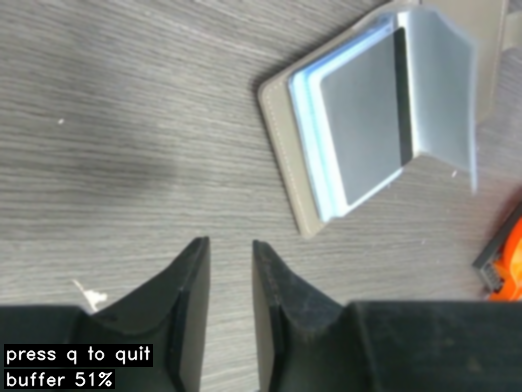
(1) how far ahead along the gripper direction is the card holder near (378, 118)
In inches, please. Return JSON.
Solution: {"answer_in": 3.3}
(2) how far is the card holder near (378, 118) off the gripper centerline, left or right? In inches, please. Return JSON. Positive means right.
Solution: {"right_in": 3.2}
